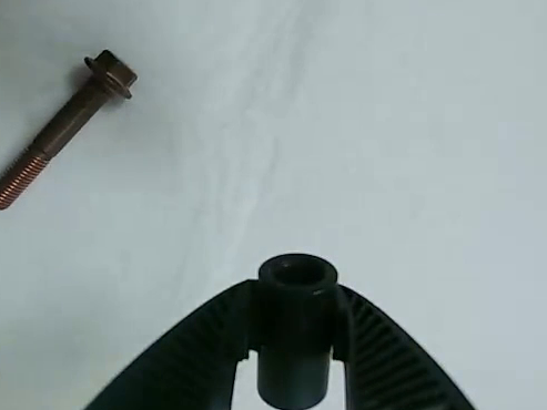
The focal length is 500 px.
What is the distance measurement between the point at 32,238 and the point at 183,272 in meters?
0.058

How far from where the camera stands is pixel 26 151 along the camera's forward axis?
0.193 meters

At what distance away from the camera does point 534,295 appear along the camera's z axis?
0.779 feet

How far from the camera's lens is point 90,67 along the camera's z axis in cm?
18.6

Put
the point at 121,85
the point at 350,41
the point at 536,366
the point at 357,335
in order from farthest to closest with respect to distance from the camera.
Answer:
the point at 536,366
the point at 350,41
the point at 121,85
the point at 357,335

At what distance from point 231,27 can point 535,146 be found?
0.484 ft

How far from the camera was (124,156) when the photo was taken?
0.665 ft

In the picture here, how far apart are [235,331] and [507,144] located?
170 millimetres

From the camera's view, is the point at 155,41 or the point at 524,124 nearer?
the point at 155,41

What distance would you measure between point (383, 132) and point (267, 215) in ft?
0.204

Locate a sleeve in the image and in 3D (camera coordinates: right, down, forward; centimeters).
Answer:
[294, 334], at (0.5, 3.3, 12.5)

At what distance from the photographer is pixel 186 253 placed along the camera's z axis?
21.1 centimetres

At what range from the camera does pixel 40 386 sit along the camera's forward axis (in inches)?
8.22

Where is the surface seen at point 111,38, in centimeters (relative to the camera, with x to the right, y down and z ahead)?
(-6.0, -6.2, 19.7)

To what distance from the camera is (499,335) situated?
0.778 feet

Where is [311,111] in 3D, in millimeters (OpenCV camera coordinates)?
(16, -39, 211)

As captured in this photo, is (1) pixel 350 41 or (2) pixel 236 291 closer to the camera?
(2) pixel 236 291

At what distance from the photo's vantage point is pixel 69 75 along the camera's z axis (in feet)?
0.644
